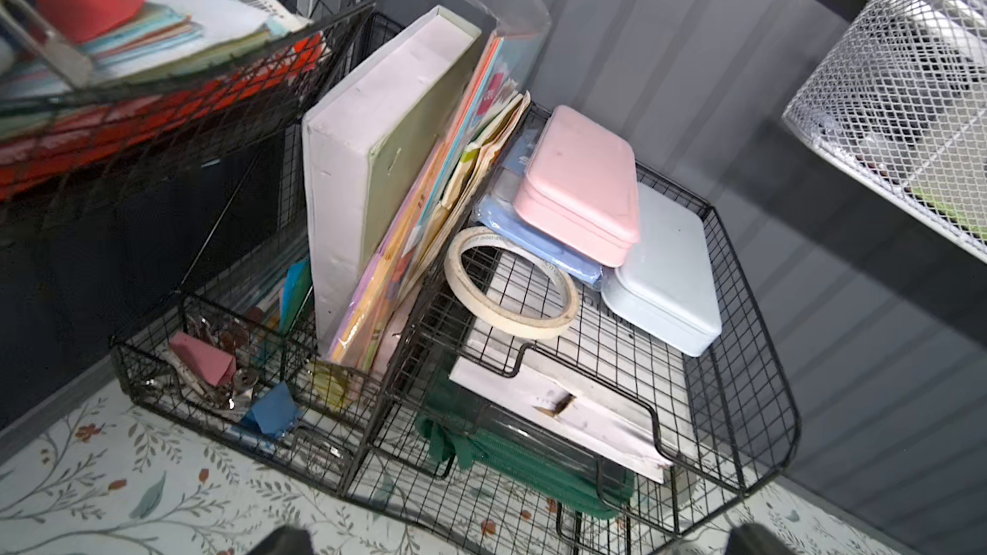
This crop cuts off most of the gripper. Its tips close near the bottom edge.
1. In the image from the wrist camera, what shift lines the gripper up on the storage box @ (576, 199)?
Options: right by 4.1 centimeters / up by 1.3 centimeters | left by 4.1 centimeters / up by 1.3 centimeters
right by 4.1 centimeters / up by 1.3 centimeters
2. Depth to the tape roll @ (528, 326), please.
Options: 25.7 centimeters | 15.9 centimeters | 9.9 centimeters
25.7 centimeters
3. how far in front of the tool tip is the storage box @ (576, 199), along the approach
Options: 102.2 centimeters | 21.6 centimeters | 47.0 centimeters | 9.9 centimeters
21.6 centimeters
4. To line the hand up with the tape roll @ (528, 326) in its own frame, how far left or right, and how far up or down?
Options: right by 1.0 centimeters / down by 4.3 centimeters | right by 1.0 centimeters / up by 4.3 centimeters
right by 1.0 centimeters / down by 4.3 centimeters
